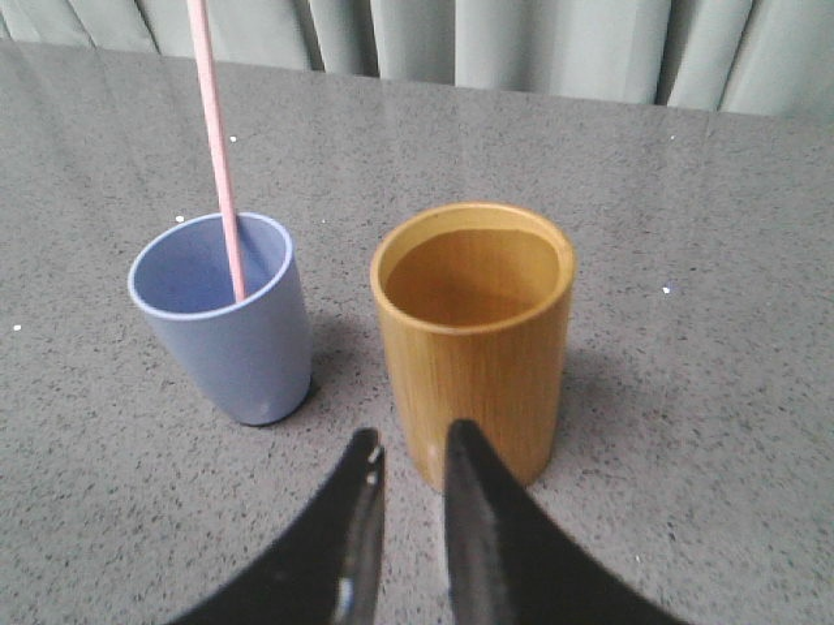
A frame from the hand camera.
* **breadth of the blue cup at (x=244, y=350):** 2.8 in
